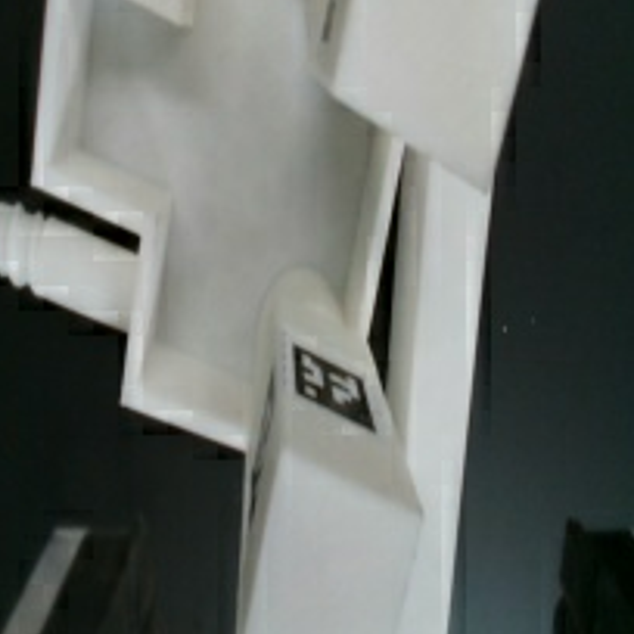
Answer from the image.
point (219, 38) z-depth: 0.16 m.
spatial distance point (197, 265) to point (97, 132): 0.04 m.
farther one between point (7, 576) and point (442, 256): Point (7, 576).
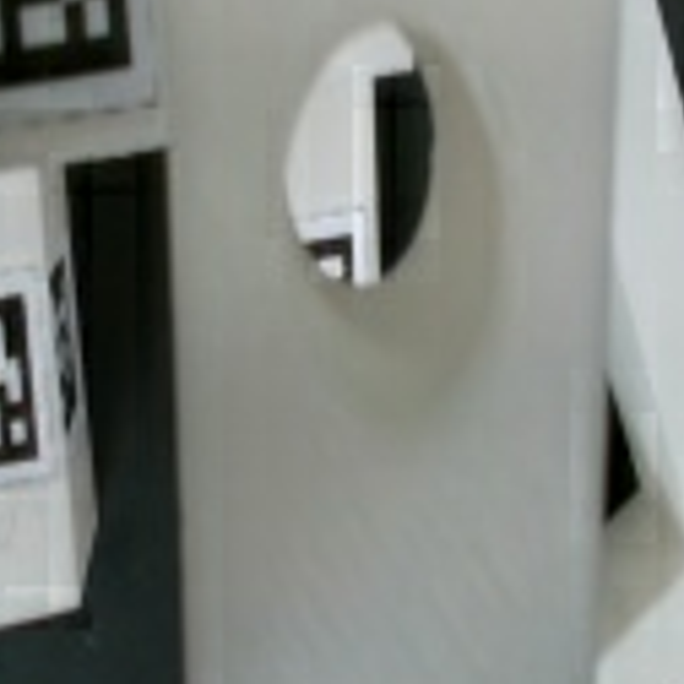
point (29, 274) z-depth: 0.18 m.
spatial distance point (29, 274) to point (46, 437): 0.02 m.
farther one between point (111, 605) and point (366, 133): Point (111, 605).
